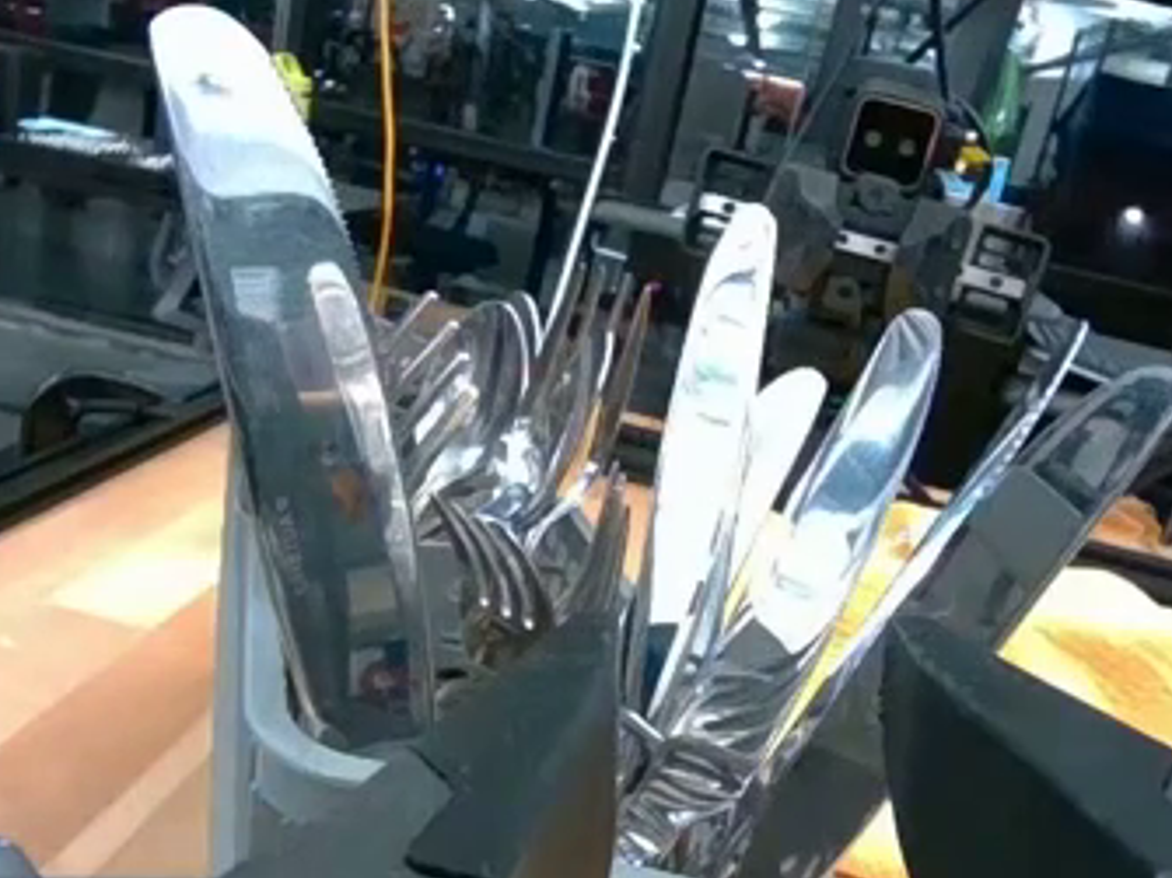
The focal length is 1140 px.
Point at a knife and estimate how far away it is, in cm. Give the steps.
Position in the image: (288, 327)
Edge pixels: (225, 386), (372, 356)
Size in the image = sqrt((372 - 225)**2 + (386 - 356)**2) = 150 px
Actual size ~ 1.7 cm
Depth = focal length * actual size / size in the image = 1140 * 1.7 / 150 = 12.9 cm
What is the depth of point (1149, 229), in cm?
340.1
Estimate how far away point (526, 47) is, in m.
3.552
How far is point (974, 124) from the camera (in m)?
0.635
